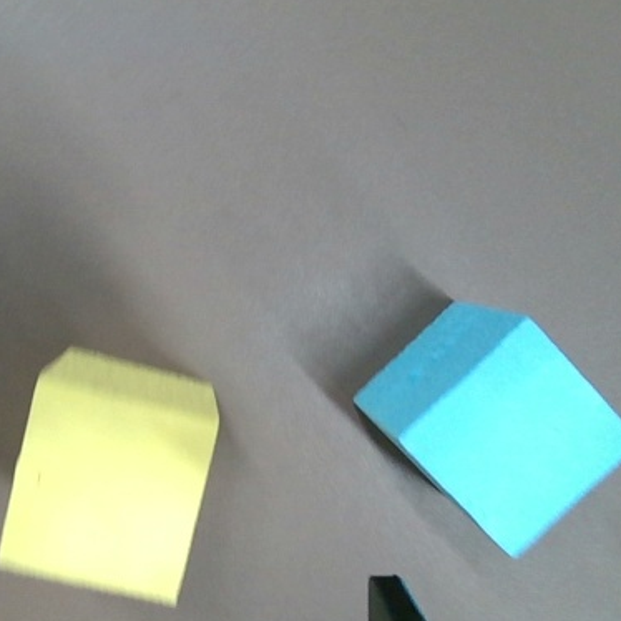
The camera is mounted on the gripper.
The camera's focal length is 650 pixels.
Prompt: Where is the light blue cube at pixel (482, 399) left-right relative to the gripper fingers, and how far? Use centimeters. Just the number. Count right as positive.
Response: +9.7

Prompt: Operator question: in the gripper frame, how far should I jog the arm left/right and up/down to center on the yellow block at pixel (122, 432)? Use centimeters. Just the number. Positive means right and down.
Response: (-2.1, -2.9)

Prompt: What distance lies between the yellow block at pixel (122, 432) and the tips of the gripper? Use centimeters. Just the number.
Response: 5.7

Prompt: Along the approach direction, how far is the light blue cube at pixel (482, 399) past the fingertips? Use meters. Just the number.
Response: 0.052

